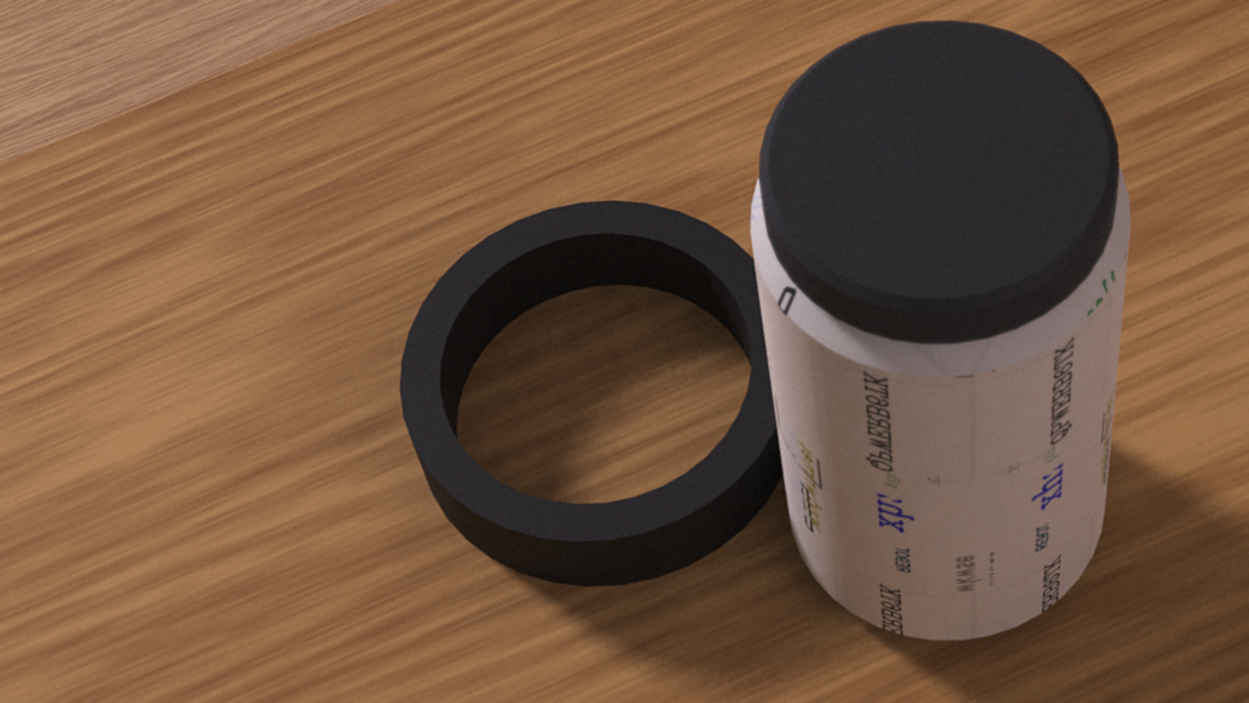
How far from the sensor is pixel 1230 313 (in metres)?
0.629

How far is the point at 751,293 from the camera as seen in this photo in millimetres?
620

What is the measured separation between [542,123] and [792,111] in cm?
19.7

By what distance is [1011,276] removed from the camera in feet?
1.544

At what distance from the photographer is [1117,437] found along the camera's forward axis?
615mm

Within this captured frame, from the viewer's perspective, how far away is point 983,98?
49.2 cm

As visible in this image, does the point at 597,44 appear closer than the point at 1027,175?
No

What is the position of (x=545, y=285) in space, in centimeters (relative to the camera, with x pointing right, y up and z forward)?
(-2.0, 1.7, 64.9)

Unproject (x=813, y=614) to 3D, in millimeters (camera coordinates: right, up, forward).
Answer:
(45, -62, 600)

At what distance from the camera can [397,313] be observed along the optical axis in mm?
658

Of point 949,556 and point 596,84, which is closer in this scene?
point 949,556

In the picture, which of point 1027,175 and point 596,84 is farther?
point 596,84

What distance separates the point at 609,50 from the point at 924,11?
86mm

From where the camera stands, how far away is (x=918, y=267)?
1.556 feet

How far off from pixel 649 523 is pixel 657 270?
81 mm

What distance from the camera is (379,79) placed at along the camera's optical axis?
69.9cm

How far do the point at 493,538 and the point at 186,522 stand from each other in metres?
0.083
